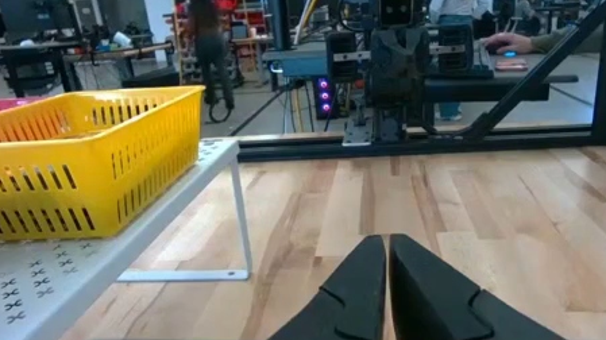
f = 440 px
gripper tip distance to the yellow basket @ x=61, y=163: 16.8cm
